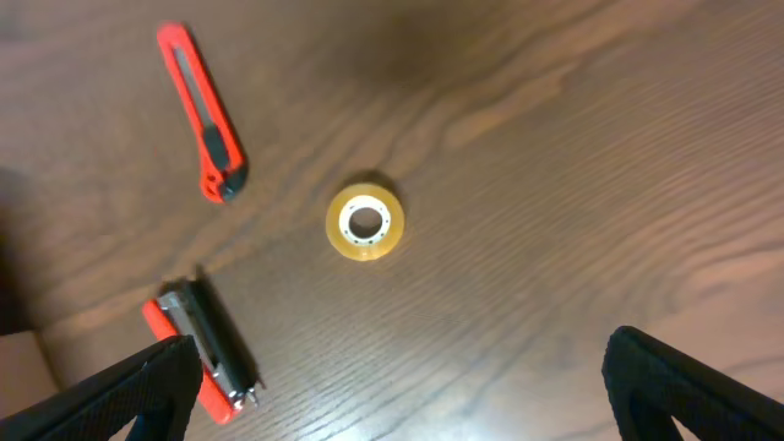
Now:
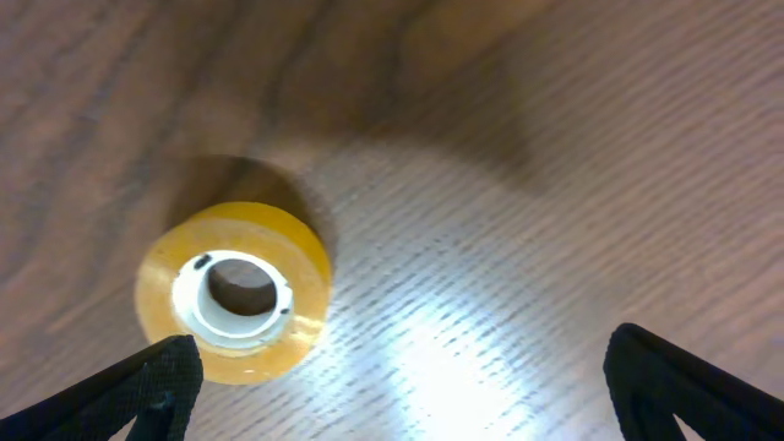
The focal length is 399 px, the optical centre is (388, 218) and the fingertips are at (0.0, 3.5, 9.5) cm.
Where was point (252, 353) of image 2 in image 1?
[367, 247]
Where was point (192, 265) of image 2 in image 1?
[350, 204]
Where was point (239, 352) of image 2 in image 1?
[361, 247]
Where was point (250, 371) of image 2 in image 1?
[365, 254]
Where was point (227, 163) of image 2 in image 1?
[368, 171]
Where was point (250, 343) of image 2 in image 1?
[366, 244]
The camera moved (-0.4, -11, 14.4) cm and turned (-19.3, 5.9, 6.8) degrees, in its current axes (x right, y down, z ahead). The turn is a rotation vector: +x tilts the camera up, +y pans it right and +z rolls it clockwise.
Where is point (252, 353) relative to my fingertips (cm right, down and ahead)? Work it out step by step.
Same point in image 1: (367, 247)
Lens distortion: small
Without the rotation = (367, 247) rotated by (19.3, -5.9, -6.8) degrees = (319, 115)
Shift in y = 115 - 353 = -238 px
Pixels from centre = 115 - 218 = -103 px
Depth = (focal length · move down - pixels from centre · move ahead) / shift = (399 · (-11) - (-103) · 14.4) / (-238) = (-4389 - (-1483.2)) / (-238) = -2905.8 / (-238) = 12.2 cm
Right of the camera = (x - centre x) · depth / focal length = (252 - 388) · 12.2 / 399 = -4.2 cm
Down from the camera = (y - centre y) · depth / focal length = (353 - 218) · 12.2 / 399 = 4.1 cm
From the fingertips = (right, down, depth) - fingertips = (-4.2, 4.1, 12.2) - (0.0, 3.5, 9.5) = (-4.2, 0.6, 2.7) cm
Between the fingers? no
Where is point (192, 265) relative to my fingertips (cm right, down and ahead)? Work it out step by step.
Same point in image 1: (350, 204)
Lens distortion: small
Without the rotation = (350, 204) rotated by (19.3, -5.9, -6.8) degrees = (293, 69)
Shift in y = 69 - 265 = -196 px
Pixels from centre = 69 - 218 = -149 px
Depth = (focal length · move down - pixels from centre · move ahead) / shift = (399 · (-11) - (-149) · 14.4) / (-196) = (-4389 - (-2145.6)) / (-196) = -2243.4 / (-196) = 11.4 cm
Right of the camera = (x - centre x) · depth / focal length = (192 - 388) · 11.4 / 399 = -5.6 cm
Down from the camera = (y - centre y) · depth / focal length = (265 - 218) · 11.4 / 399 = 1.3 cm
From the fingertips = (right, down, depth) - fingertips = (-5.6, 1.3, 11.4) - (0.0, 3.5, 9.5) = (-5.6, -2.2, 1.9) cm
Between the fingers? no
